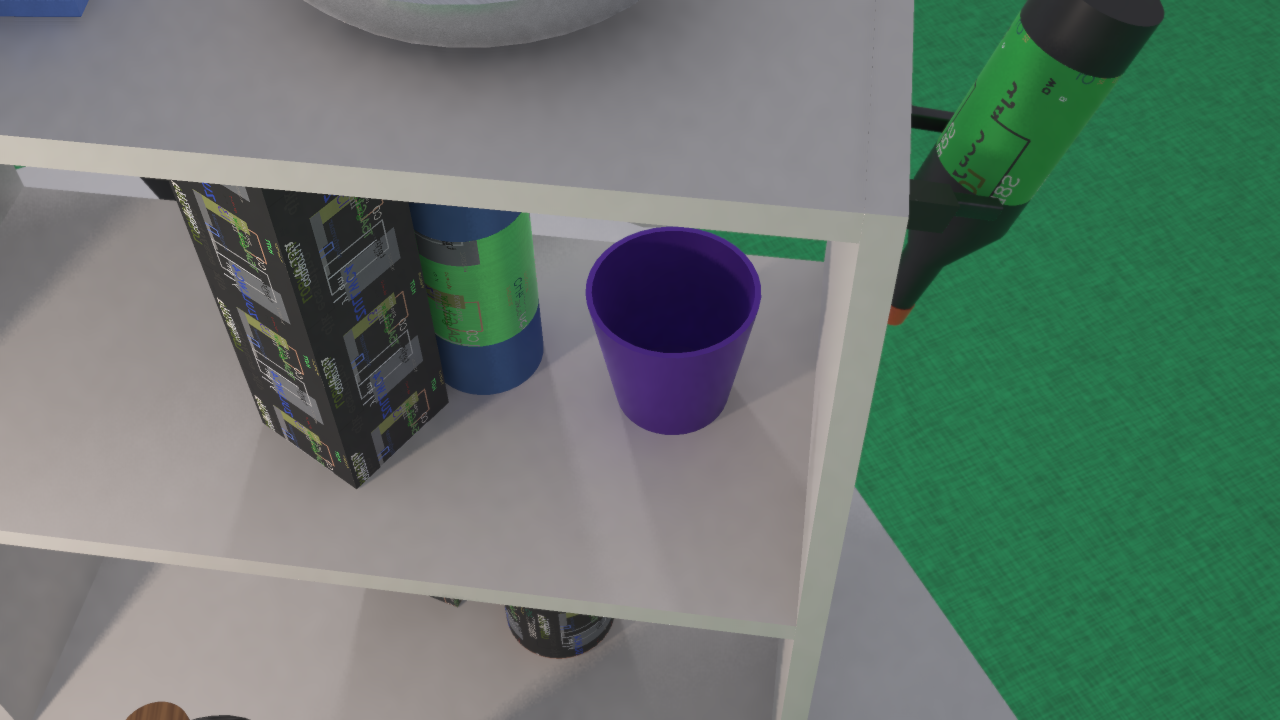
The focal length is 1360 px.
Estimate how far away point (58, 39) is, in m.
0.471
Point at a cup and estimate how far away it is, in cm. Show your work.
Pixel: (673, 314)
Edge pixels: (602, 352), (759, 302)
Apparent size = sqrt((759 - 602)^2 + (352 - 302)^2) = 165 px
Actual size: about 7.9 cm
Depth = focal length * actual size / apparent size = 1360 * 7.9 / 165 = 65.1 cm
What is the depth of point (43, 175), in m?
1.219
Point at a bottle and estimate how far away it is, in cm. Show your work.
Pixel: (1022, 121)
Edge pixels: (955, 112), (1046, 178)
Apparent size = sqrt((1046 - 955)^2 + (178 - 112)^2) = 112 px
Actual size: about 7.4 cm
Depth = focal length * actual size / apparent size = 1360 * 7.4 / 112 = 89.9 cm
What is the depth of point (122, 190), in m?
1.206
